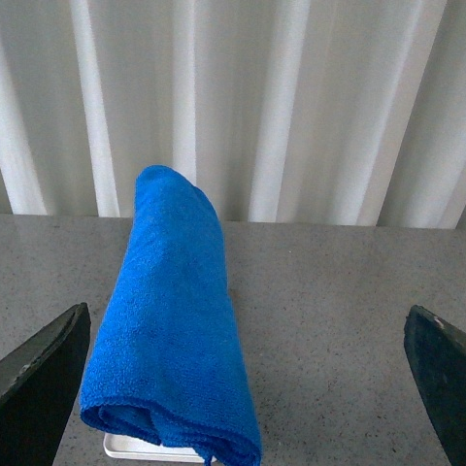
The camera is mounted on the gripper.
Is the fingertip distance to the blue towel seen at (166, 381) shorter than 0.072 m? No
